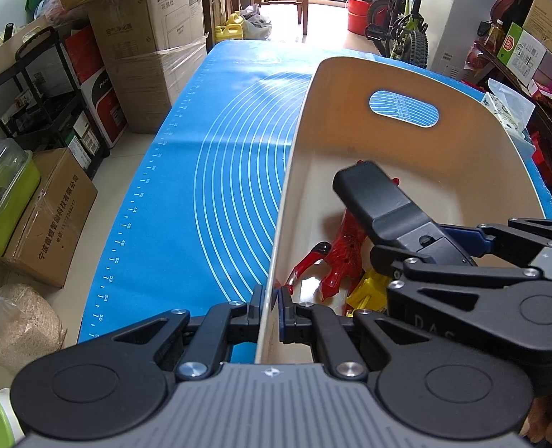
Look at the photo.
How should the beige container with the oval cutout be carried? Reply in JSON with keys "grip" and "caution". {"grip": "hold it by the oval cutout and support the opposite side", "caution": "keep it level so the contents don't spill"}
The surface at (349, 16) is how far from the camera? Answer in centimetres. 156.1 cm.
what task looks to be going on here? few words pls moving items into or out of a bin
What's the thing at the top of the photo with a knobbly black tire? It's a bicycle, partly in view in the background.
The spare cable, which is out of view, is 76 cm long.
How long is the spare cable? The spare cable is 76 cm long.
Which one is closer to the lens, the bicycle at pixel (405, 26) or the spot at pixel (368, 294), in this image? The spot at pixel (368, 294).
